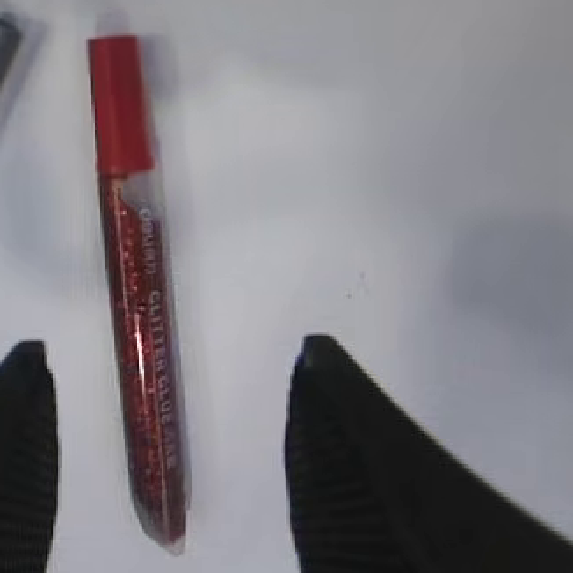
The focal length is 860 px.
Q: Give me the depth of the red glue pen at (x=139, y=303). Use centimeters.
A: 20.5 cm
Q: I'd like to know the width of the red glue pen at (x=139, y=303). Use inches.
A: 0.6 in
